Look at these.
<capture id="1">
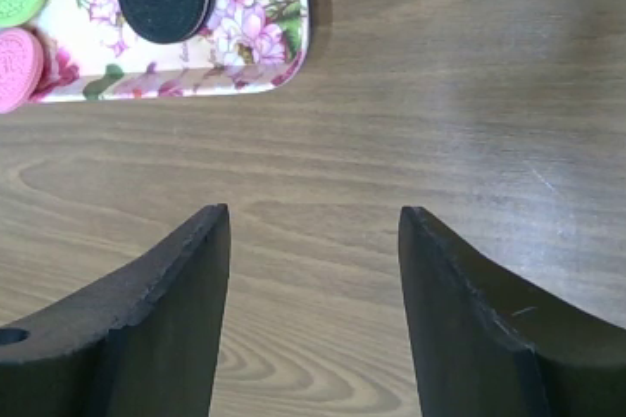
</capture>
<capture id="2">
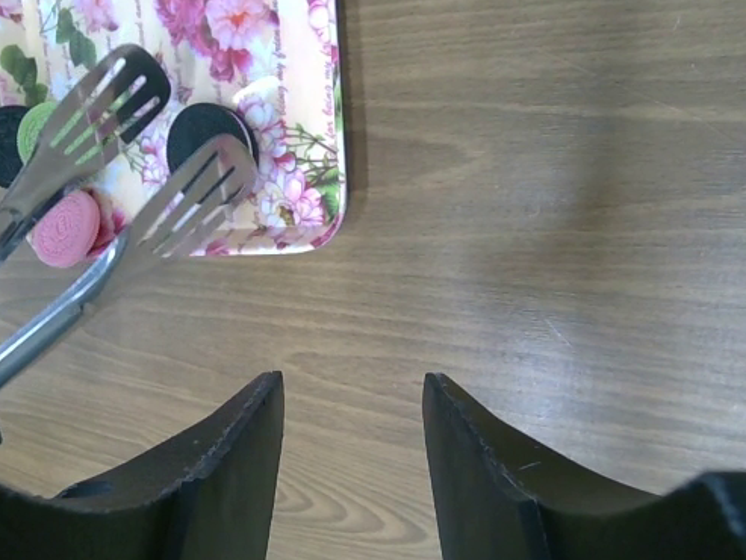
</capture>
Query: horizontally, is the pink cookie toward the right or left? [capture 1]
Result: left
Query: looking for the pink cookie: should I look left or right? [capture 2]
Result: left
